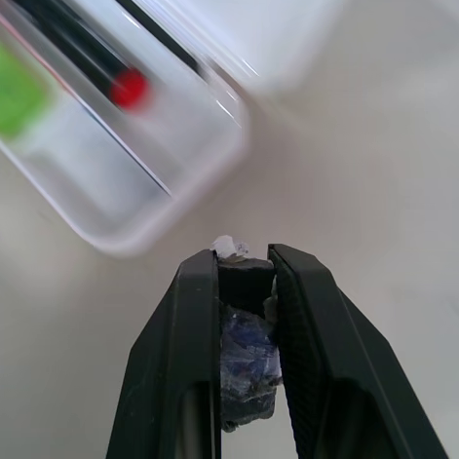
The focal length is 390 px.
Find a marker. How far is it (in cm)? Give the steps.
Location: (122, 83)
Endpoints: (65, 53), (89, 27)
Span in the image = √((89 - 65)² + (53 - 27)²) = 35 px
True span ≈ 1.7 cm
Depth = focal length · true span / span in the image = 390 · 1.7 / 35 = 18.9 cm
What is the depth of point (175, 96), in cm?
18.3
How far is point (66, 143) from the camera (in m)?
0.185
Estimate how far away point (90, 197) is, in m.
0.181
